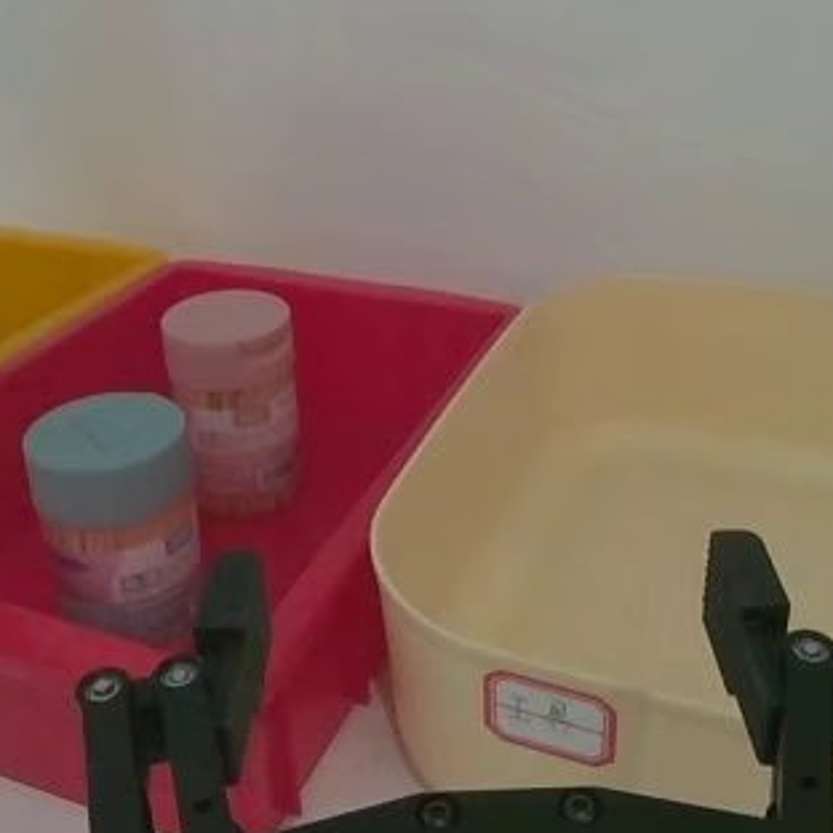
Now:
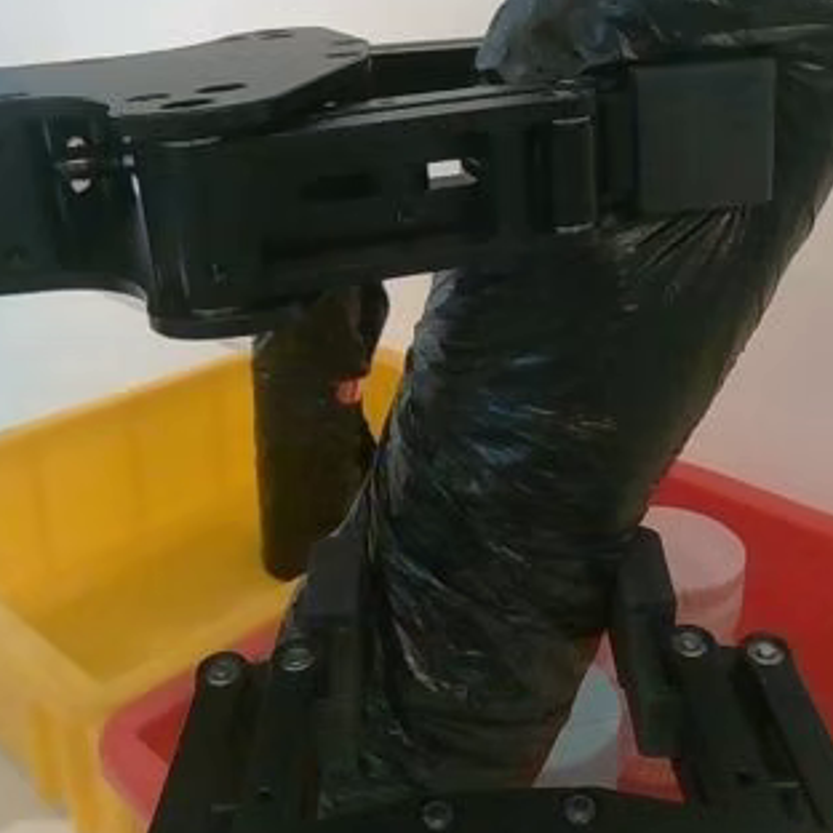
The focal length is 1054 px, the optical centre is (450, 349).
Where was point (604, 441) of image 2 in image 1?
moved
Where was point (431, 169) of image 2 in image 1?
moved
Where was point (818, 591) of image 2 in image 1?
[358, 340]
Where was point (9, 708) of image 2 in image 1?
out of view
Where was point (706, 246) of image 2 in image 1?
moved
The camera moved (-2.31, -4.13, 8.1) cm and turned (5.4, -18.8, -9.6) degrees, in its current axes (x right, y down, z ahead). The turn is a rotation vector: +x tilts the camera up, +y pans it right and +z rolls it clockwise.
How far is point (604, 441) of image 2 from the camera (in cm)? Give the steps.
Match in image 1: it moved, so can't triangulate
Depth by eye ~ 14.1 cm
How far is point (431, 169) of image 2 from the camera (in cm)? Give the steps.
Match in image 1: it moved, so can't triangulate
Depth by eye ~ 13.9 cm
